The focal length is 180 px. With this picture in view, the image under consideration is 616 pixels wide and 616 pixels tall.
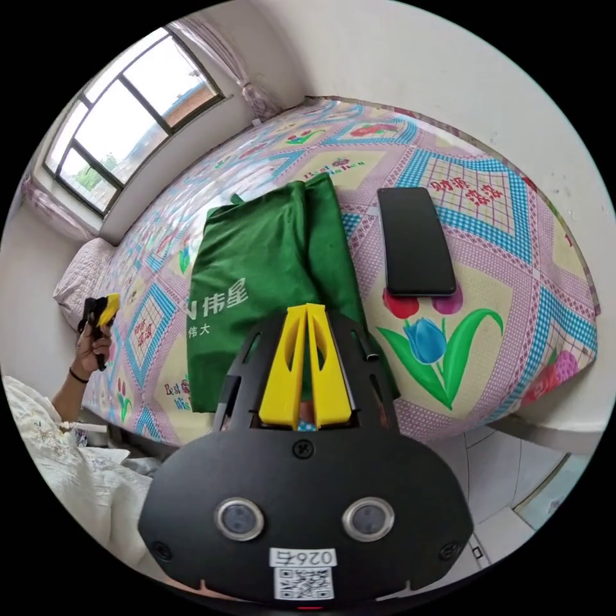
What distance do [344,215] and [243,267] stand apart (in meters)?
0.198

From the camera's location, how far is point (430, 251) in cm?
20.0

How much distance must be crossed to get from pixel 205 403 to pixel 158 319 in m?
0.307

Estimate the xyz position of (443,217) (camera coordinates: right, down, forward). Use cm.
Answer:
(21.3, -15.1, 21.7)

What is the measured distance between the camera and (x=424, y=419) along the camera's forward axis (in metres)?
0.164

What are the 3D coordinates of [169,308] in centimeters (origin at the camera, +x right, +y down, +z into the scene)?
(-36.3, -0.9, 38.4)

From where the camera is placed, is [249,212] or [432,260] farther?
[249,212]

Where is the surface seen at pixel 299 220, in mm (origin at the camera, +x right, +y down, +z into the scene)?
(-17, -148, 270)

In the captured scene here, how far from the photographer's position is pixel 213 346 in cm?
26.5

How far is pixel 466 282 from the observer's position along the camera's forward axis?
0.182 metres

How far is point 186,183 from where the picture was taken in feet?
3.225

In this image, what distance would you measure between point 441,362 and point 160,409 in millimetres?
550

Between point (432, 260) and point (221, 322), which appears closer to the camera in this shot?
point (432, 260)

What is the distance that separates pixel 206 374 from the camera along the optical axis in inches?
10.17

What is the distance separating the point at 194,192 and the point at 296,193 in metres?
0.856

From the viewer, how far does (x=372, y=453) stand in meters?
0.043

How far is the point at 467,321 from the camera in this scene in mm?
173

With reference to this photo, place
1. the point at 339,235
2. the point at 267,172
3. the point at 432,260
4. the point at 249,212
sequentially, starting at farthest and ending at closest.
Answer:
the point at 267,172
the point at 249,212
the point at 339,235
the point at 432,260

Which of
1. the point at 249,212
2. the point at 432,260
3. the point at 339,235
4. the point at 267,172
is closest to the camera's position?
the point at 432,260

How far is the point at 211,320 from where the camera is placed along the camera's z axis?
0.936ft

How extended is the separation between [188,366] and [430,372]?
0.370 meters

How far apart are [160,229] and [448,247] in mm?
1211
